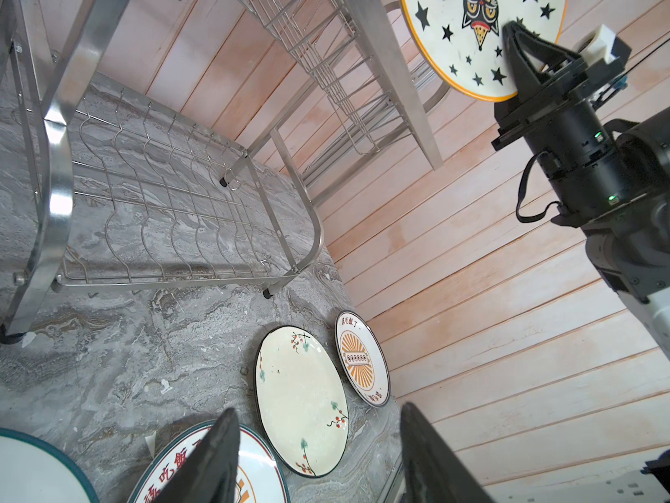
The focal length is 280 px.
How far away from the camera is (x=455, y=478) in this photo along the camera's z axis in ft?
0.209

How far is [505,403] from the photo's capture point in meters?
0.640

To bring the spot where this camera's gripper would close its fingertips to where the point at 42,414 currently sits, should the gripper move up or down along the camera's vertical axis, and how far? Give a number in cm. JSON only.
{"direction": "down", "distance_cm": 6.3}

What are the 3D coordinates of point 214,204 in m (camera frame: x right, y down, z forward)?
(-0.210, -0.075, 0.480)

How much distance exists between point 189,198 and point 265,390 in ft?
0.966

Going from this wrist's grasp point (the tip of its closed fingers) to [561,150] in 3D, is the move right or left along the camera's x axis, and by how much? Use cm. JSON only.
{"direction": "right", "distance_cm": 22.8}

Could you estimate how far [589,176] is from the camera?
288 mm

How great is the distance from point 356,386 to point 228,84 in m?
0.585

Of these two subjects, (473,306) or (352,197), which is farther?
(352,197)

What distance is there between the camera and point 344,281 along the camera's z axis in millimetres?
812

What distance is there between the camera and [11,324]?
0.190 meters

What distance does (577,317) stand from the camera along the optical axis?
602 mm

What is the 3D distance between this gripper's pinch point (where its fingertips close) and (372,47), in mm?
158

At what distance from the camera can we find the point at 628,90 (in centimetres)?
59.1

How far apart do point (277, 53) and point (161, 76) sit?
0.208m

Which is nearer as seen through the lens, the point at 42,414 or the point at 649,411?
the point at 42,414

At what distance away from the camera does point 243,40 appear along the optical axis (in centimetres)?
48.1

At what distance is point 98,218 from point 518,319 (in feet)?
2.534

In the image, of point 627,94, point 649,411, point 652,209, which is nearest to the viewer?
point 652,209

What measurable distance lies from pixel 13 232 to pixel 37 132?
14.8 cm

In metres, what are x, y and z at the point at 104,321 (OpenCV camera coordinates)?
(-0.224, 0.064, 0.262)

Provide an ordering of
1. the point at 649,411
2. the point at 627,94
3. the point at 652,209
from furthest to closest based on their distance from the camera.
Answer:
the point at 627,94, the point at 649,411, the point at 652,209

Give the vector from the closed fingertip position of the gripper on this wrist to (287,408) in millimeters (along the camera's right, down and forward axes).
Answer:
(-62, 153, 293)

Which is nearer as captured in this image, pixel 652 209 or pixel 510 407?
pixel 652 209

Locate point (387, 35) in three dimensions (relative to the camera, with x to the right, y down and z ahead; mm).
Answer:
(26, -99, 142)

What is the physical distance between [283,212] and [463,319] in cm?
49.2

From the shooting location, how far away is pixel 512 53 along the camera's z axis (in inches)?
10.97
